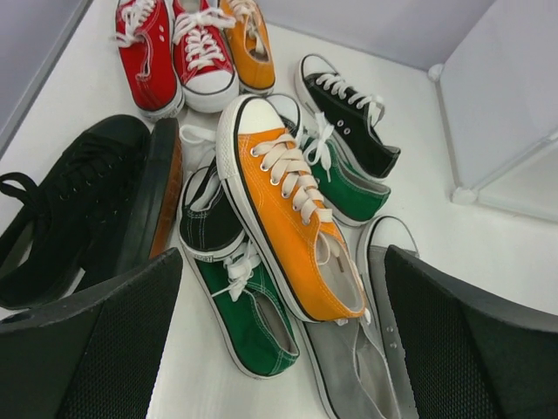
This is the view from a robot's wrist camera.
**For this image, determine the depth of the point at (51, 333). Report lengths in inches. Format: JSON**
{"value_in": 2.6}

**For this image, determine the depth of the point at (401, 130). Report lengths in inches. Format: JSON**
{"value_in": 24.2}

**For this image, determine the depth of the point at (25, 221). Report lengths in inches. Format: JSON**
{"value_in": 13.2}

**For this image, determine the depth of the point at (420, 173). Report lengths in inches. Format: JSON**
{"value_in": 22.8}

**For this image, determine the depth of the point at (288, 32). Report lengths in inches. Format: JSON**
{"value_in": 25.8}

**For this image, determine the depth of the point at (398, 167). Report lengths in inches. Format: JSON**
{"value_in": 22.4}

